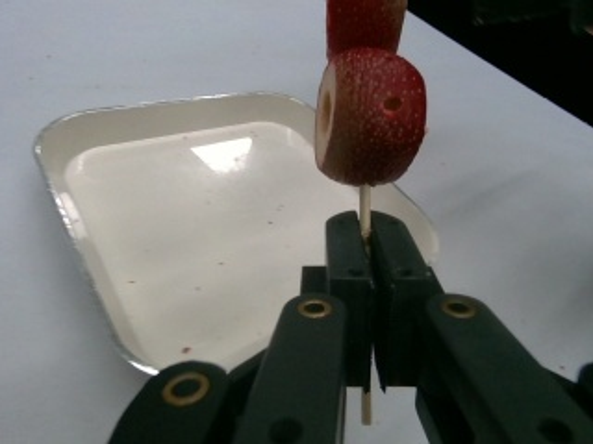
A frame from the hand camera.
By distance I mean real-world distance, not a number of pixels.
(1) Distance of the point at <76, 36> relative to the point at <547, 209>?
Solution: 0.347 m.
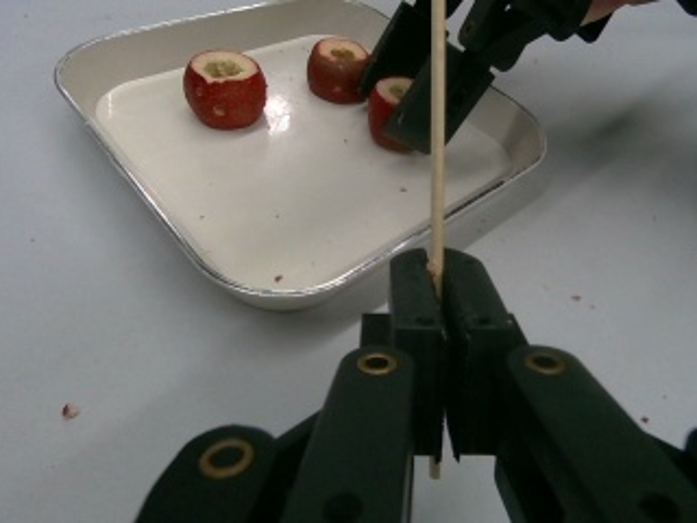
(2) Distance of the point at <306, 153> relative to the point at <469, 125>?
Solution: 0.079 m.
